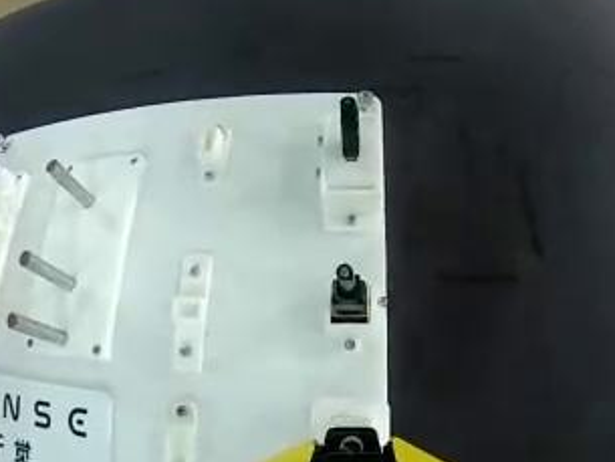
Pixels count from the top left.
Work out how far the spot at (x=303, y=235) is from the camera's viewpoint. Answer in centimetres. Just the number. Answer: 21.5
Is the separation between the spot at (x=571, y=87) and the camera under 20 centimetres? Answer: no
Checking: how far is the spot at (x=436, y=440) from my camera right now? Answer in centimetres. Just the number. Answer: 17.3
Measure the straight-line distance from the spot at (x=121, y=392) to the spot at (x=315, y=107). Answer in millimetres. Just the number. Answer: 190
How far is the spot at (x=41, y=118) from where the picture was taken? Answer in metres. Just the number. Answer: 0.291
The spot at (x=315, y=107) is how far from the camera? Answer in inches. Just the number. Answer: 9.8
